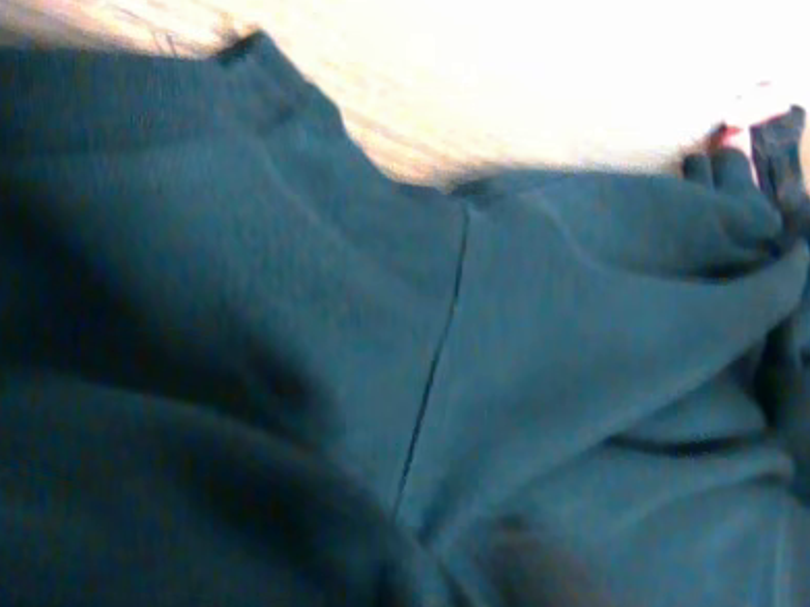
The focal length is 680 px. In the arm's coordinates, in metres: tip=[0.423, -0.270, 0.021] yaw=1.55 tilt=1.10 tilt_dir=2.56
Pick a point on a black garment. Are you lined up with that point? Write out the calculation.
Black garment: at (284, 415)
Going straight down, the gripper lands at: (266, 545)
Offset right in the picture ≈ 0.007 m
Offset up in the picture ≈ 0.022 m
Picture right, in the arm's axes = (cos(yaw), sin(yaw)) = (cos(1.55), sin(1.55)) = (0.021, 1.000)
Picture up, in the arm's axes = (-sin(yaw), cos(yaw)) = (-1.000, 0.021)
Move = offset right × picture right + offset up × picture up = 0.007 × (0.021, 1.000) + 0.022 × (-1.000, 0.021) = (-0.022, 0.007) m
Target = tip + move = (0.423, -0.270) + (-0.022, 0.007) = (0.401, -0.263) m
Distance to move = √((-0.022)² + 0.007²) = 0.023 m
Lined up (within 0.02 m)? 0.023 ≥ 0.02, so no
